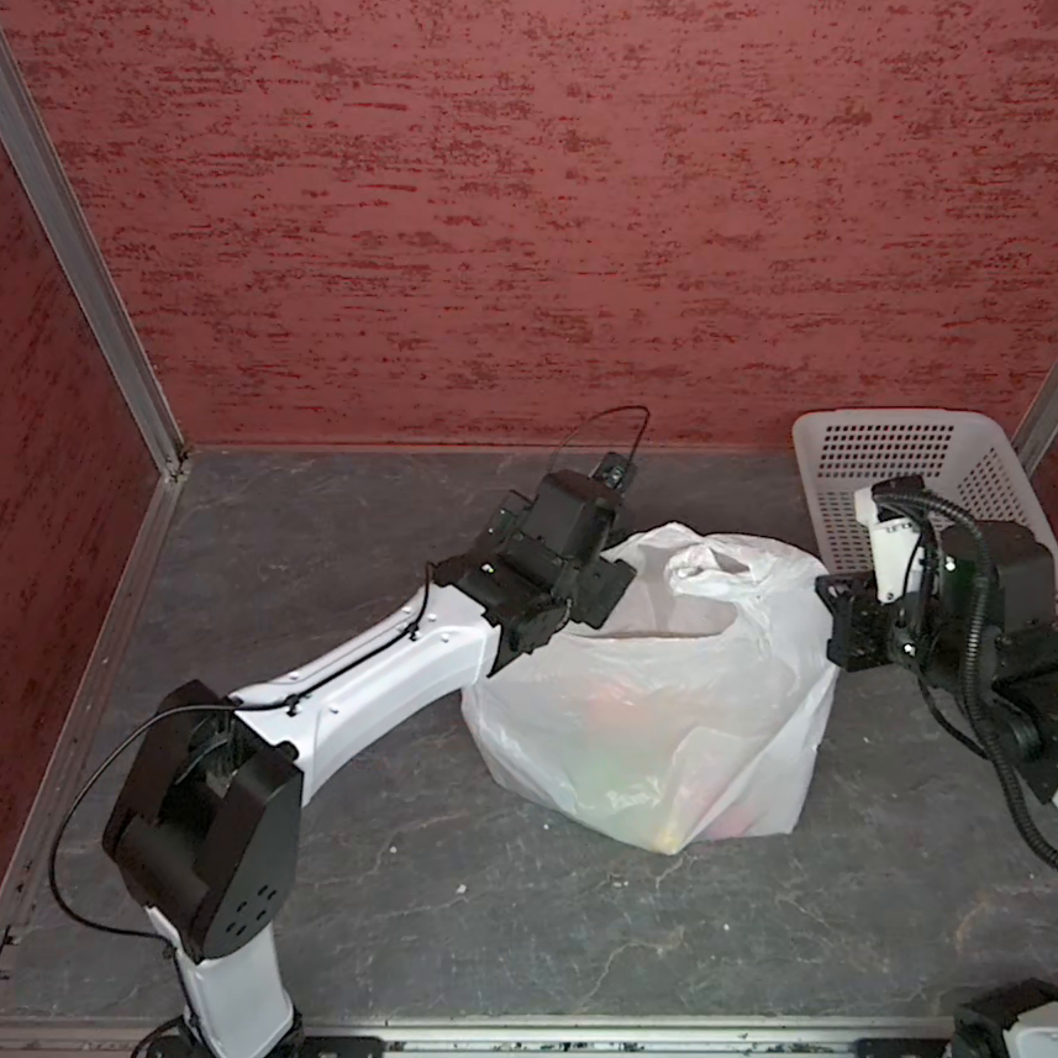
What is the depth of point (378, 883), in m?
0.866
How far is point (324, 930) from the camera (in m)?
0.836
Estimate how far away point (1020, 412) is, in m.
1.233
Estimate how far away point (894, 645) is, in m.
0.664
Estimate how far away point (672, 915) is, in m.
0.852
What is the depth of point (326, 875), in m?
0.872
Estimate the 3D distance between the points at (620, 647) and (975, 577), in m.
0.400
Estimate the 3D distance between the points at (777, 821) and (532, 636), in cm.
36.5
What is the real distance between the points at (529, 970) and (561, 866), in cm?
10.2
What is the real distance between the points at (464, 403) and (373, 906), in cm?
64.8
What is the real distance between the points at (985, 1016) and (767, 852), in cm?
25.4
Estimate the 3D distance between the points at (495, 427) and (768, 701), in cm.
58.7
